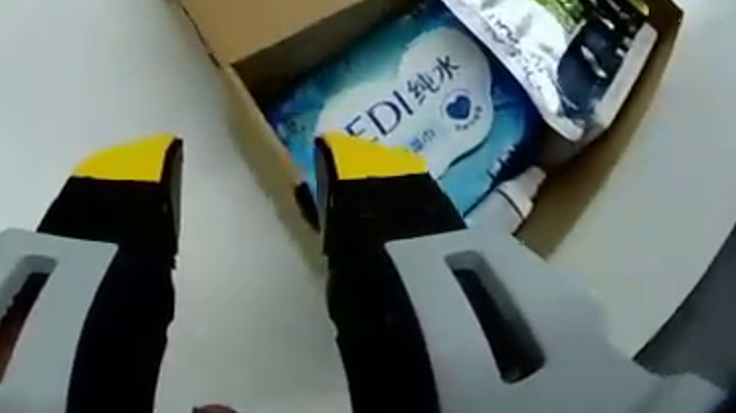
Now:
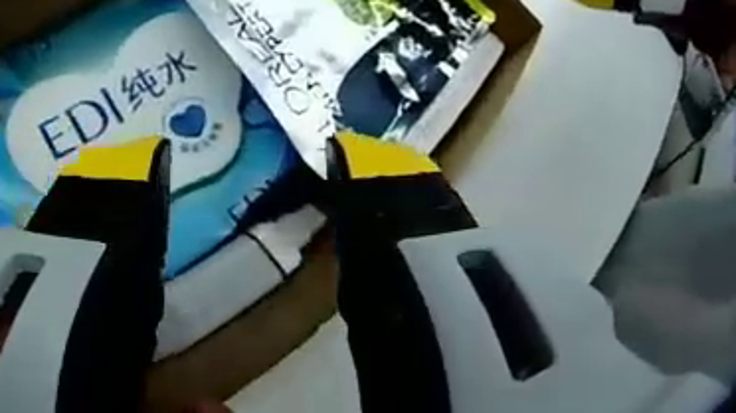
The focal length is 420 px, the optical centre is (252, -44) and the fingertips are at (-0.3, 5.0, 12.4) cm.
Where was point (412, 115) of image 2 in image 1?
[602, 88]
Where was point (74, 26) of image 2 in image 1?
[361, 46]
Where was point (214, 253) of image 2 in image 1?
[479, 204]
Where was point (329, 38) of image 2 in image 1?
[545, 35]
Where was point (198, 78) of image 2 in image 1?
[461, 74]
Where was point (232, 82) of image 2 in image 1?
[484, 74]
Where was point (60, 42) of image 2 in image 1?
[353, 59]
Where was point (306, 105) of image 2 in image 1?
[540, 83]
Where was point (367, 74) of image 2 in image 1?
[572, 59]
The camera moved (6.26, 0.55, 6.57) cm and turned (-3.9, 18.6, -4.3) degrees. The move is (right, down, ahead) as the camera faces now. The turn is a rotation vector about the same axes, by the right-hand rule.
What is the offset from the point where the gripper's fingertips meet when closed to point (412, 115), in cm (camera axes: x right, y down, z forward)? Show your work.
Match in image 1: (602, 88)
Lens distortion: too large to triangulate
Depth by eye ≈ 16.9 cm
Right of the camera ≈ 7.2 cm
Down from the camera ≈ 7.2 cm
From the fingertips = (right, down, depth) - fingertips = (7.2, 7.2, 16.9) - (-0.3, 5.0, 12.4) = (7.5, 2.2, 4.5) cm
Is that point where the fingertips would close? no
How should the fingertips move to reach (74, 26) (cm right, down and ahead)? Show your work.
Match in image 1: (361, 46)
Lens distortion: too large to triangulate
Depth by eye ≈ 17.1 cm
Right of the camera ≈ -7.8 cm
Down from the camera ≈ 3.1 cm
From the fingertips = (right, down, depth) - fingertips = (-7.8, 3.1, 17.1) - (-0.3, 5.0, 12.4) = (-7.5, -1.9, 4.7) cm
Is that point where the fingertips would close? no
